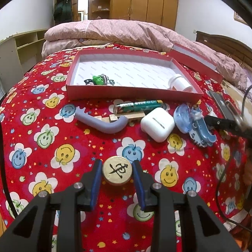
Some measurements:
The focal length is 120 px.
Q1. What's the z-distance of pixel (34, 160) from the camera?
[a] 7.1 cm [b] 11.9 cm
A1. b

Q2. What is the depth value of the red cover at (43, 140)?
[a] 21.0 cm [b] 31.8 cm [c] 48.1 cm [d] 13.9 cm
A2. d

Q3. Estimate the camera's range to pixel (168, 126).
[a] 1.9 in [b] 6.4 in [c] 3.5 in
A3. b

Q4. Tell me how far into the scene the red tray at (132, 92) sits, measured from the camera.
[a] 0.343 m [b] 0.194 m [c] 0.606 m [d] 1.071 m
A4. b

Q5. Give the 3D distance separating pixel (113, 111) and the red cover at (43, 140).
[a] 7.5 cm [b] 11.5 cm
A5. b

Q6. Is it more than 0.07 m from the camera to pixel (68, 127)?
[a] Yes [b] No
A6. a

